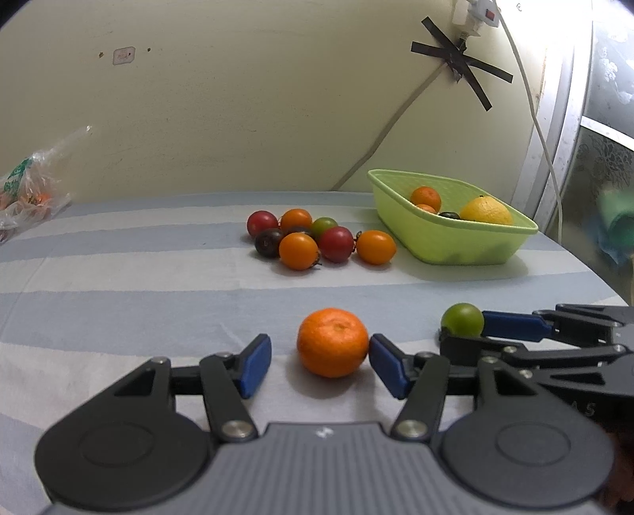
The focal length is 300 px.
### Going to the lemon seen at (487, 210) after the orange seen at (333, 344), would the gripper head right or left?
right

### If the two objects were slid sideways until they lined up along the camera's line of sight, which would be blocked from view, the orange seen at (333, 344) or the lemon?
the lemon

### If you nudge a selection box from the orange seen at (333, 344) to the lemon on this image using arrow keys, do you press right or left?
right

